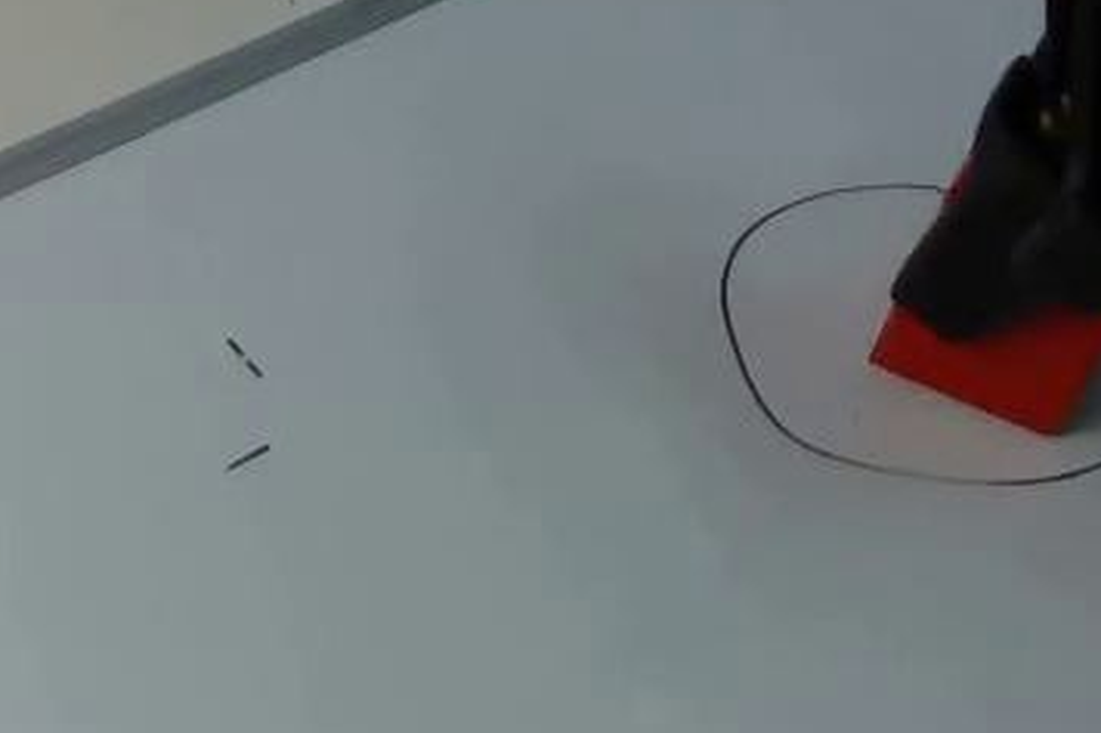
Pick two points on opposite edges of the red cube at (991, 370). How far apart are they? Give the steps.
Physical span ≈ 5.0 cm
Edge pixels: (889, 372), (1096, 369)
Apparent span = √((1096 - 889)² + (372 - 369)²) = 207 px
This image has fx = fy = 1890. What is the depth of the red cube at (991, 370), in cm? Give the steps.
Depth = focal length · physical span / apparent span = 1890 · 5.0 / 207 = 45.7 cm
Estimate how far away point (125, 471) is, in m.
0.49
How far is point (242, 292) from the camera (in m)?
0.52
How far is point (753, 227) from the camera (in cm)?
52.6
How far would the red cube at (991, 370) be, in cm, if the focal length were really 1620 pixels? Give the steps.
Depth = focal length · physical span / apparent span = 1620 · 5.0 / 207 = 39.1 cm
